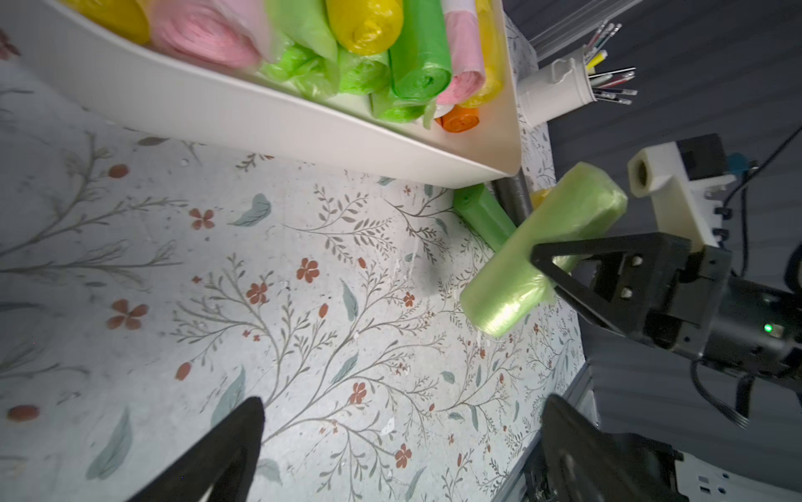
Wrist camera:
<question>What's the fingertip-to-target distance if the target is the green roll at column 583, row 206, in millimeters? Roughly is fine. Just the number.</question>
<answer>190</answer>
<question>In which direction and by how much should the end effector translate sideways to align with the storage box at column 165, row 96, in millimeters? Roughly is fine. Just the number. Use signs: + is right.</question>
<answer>-90</answer>
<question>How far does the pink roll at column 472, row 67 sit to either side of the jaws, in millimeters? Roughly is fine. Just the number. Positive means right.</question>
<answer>+59</answer>
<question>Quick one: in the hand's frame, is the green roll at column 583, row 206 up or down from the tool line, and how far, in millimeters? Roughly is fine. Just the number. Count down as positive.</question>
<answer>-23</answer>
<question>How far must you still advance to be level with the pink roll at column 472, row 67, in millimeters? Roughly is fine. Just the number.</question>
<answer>204</answer>
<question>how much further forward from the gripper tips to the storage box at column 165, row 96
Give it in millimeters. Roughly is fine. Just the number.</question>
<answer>58</answer>
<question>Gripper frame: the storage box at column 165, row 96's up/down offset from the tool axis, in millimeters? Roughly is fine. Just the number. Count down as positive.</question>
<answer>-89</answer>
